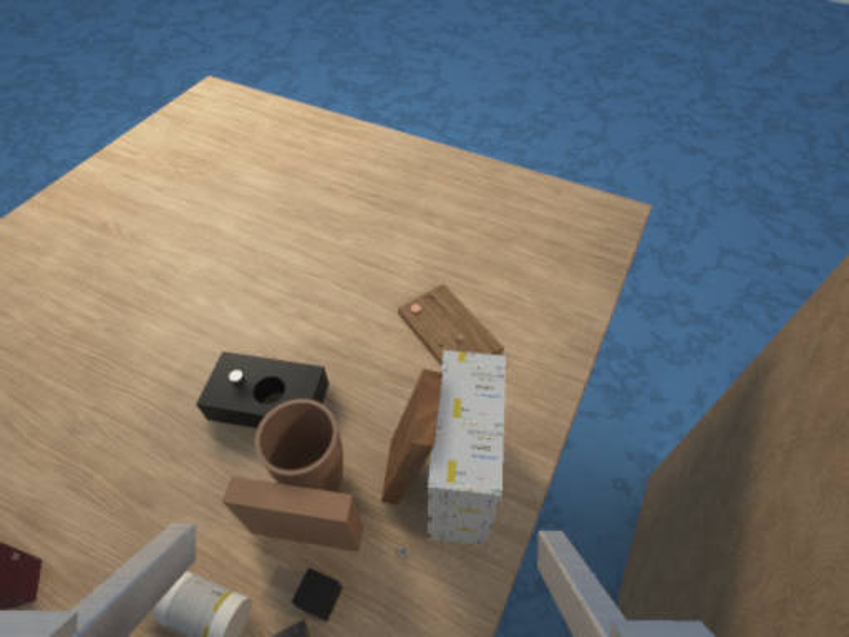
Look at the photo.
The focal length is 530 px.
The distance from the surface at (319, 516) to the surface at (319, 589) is 9cm.
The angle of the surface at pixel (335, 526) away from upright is 1°.
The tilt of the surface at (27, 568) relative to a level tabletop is 90°.
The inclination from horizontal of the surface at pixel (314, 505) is 0°.
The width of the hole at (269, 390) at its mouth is 4cm.
